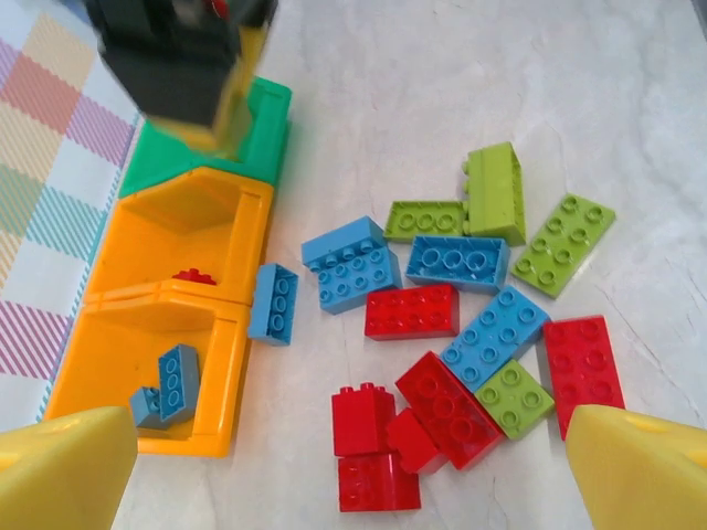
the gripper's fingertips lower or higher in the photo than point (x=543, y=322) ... lower
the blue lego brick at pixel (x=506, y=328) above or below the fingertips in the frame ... above
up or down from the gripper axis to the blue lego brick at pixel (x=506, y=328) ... down
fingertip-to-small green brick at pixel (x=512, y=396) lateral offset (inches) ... right by 4
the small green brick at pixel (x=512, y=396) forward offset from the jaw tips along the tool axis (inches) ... 5
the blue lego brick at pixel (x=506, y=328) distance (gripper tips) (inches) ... 7
